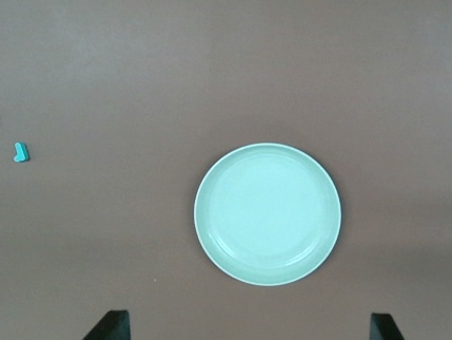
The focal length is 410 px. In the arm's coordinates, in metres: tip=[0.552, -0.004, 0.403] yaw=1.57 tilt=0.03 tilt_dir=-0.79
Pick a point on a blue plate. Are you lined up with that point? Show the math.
Blue plate: at (268, 206)
Where the gripper would land: (277, 176)
Offset right in the picture ≈ -0.013 m
Offset up in the picture ≈ -0.041 m
Picture right, in the arm's axes = (cos(yaw), sin(yaw)) = (cos(1.57), sin(1.57)) = (0.001, 1.000)
Picture up, in the arm's axes = (-sin(yaw), cos(yaw)) = (-1.000, 0.001)
Move = offset right * picture right + offset up * picture up = -0.013 * (0.001, 1.000) + (-0.041) * (-1.000, 0.001) = (0.041, -0.013) m
New position = tip + move = (0.552, -0.004) + (0.041, -0.013) = (0.593, -0.017) m
Distance to move = sqrt(0.041^2 + (-0.013)^2) = 0.043 m
Lined up (within 0.02 m)? 0.043 >= 0.02, so no
